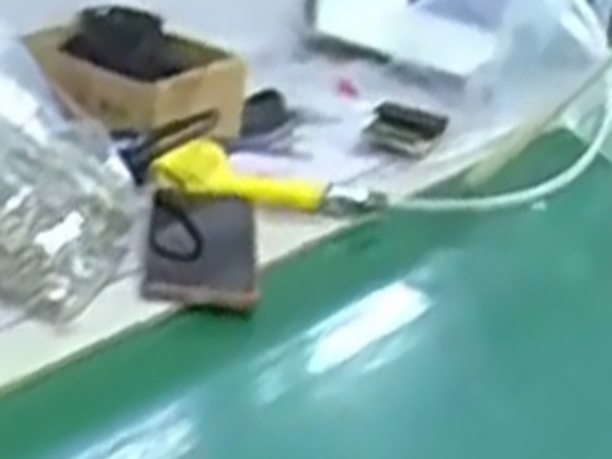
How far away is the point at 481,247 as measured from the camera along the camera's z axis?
1.181m

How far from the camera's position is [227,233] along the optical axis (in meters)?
1.156

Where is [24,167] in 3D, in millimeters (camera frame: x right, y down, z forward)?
(-184, -40, 966)

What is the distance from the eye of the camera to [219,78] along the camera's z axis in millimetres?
1198

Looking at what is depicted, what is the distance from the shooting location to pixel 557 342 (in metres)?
1.223

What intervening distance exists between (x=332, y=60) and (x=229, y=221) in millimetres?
399

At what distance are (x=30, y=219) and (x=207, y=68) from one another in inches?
11.57

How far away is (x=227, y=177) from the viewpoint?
1.139m

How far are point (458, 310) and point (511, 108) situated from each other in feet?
1.266

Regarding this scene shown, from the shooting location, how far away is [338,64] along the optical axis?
151.2cm

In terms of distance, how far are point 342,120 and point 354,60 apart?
0.182 m

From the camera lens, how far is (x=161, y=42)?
3.951 ft

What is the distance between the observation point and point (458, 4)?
1.551m

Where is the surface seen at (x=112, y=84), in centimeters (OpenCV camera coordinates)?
(-14.8, -11.0, 113.7)

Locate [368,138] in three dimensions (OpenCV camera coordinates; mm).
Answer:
(55, -81, 1327)

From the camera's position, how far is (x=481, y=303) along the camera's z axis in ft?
3.909

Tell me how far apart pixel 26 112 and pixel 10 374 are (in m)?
0.198
